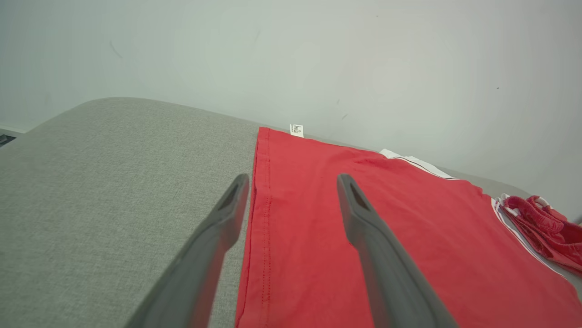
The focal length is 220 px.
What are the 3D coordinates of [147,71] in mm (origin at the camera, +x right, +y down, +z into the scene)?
(-332, -202, 510)

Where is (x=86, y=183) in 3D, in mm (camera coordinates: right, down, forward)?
(-194, 25, 205)

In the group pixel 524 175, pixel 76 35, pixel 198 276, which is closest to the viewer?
pixel 198 276

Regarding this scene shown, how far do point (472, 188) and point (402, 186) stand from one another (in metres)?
0.170

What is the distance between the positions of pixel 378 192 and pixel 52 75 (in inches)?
29.91

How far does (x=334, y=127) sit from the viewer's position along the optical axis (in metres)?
0.608

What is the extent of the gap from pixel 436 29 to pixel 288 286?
607 millimetres

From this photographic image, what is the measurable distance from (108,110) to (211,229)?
1.205ft

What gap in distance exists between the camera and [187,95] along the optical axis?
1.785 feet

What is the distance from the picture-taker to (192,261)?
6.3 cm

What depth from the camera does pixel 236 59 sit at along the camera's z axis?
1.661 feet

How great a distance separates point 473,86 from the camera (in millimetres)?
564

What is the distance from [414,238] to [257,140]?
0.811 ft

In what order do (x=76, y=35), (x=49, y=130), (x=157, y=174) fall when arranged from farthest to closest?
(x=76, y=35), (x=49, y=130), (x=157, y=174)

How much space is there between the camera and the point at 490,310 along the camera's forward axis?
205mm

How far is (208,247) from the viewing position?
0.068 metres

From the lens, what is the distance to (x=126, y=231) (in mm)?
176

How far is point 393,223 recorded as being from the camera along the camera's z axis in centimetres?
26.2

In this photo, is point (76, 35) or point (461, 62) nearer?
point (76, 35)

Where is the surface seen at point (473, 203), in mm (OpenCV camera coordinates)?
(301, 76, 354)

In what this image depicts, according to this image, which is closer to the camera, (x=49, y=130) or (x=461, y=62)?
(x=49, y=130)

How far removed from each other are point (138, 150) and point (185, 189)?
0.302ft
